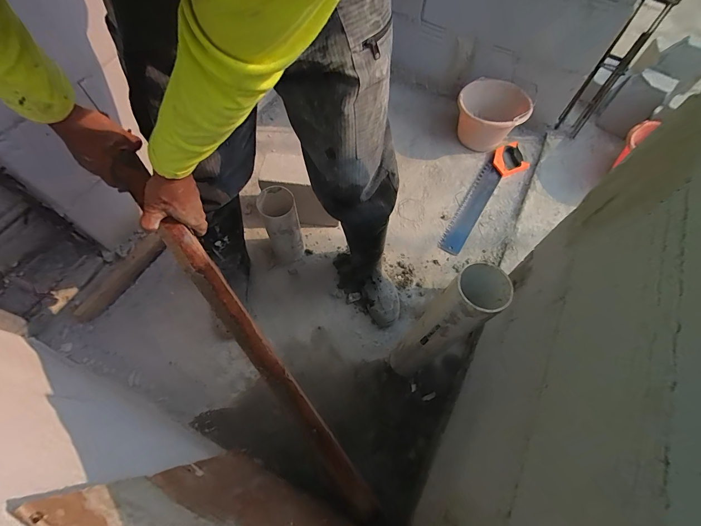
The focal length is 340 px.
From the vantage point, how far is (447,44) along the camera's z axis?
1336mm

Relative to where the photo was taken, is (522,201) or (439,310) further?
(522,201)

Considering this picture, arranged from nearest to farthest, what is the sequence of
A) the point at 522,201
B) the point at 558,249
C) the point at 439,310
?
the point at 439,310 → the point at 558,249 → the point at 522,201

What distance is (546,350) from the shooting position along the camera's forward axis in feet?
1.640

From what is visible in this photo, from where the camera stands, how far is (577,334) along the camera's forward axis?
439mm

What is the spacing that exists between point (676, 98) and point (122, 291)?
2.000 metres

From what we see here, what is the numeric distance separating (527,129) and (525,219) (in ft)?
1.778

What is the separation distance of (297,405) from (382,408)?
0.322 meters

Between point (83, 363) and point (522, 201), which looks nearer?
point (83, 363)

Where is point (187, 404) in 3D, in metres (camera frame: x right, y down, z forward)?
(-0.405, 0.351, 0.839)

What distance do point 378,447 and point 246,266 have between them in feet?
1.925

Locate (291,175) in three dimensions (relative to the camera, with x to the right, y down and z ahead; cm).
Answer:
(-16.4, -24.2, 93.5)

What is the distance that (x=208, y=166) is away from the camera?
1.901 ft

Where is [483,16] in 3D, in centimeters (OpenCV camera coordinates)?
(48.0, -88.6, 121.3)

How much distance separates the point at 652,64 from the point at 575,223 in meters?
1.381

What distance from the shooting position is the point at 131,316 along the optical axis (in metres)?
0.925

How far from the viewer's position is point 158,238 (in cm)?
100.3

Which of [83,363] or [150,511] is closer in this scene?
[150,511]

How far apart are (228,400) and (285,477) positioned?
227mm

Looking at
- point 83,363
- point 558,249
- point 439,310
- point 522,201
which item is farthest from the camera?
point 522,201

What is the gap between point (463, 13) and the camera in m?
1.232

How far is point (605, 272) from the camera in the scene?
435 millimetres

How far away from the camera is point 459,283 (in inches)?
18.31
